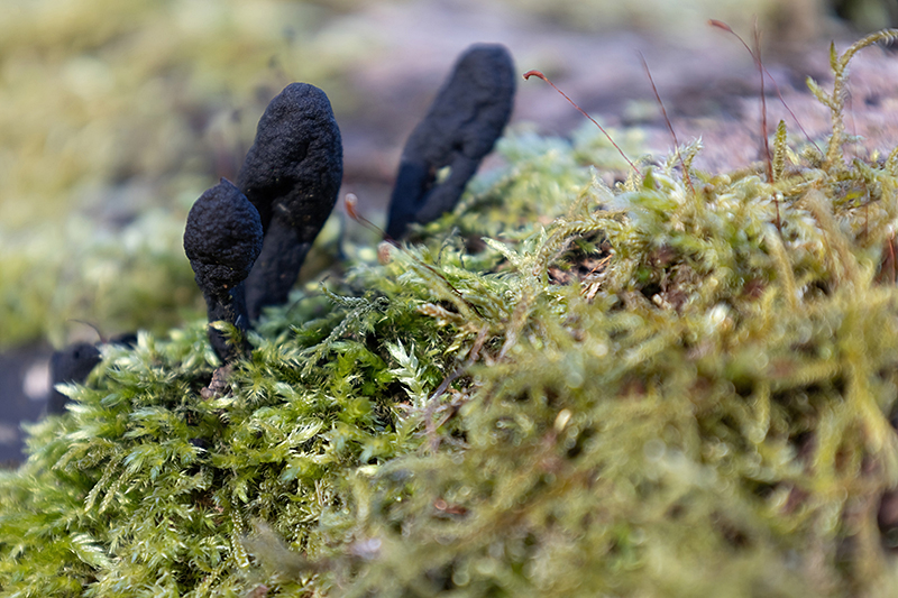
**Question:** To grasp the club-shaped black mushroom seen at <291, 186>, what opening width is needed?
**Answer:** Roughly 0.7 inches.

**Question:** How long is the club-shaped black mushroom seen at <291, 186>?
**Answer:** Probably 1.7 inches.

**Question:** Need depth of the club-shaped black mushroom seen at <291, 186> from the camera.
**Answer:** I'd say 4.7 inches.

